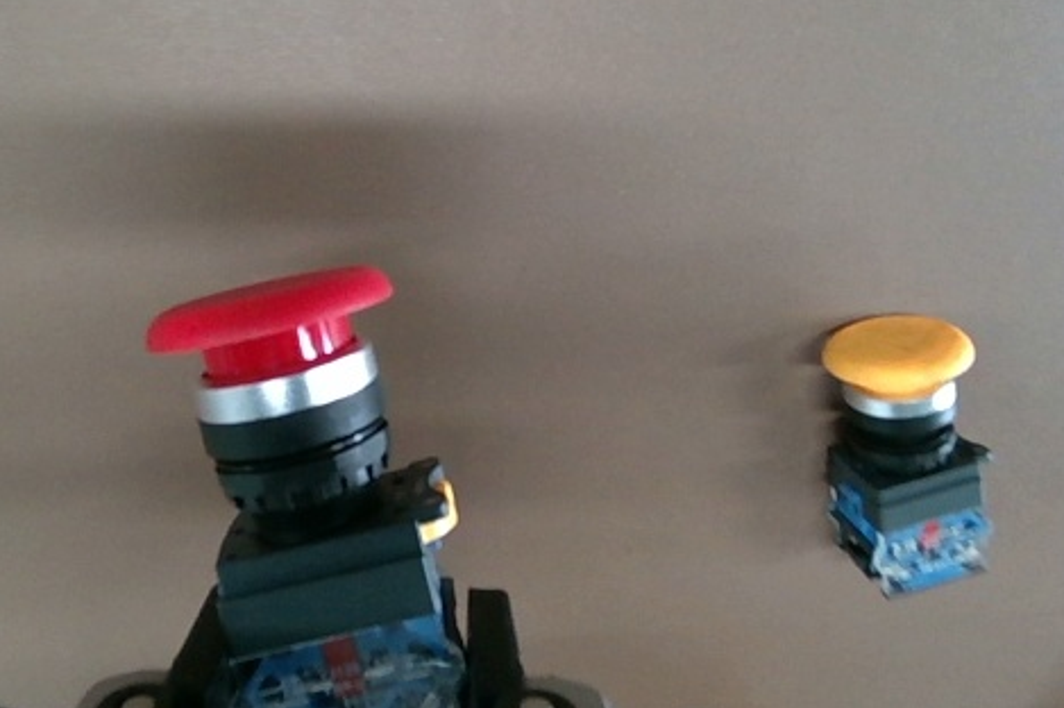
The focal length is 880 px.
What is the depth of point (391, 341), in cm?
25.6
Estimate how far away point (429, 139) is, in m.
0.239
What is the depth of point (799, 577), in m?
0.293
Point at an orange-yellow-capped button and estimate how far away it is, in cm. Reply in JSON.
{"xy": [899, 357], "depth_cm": 24.9}
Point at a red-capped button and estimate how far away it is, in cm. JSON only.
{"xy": [264, 330], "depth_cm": 13.0}
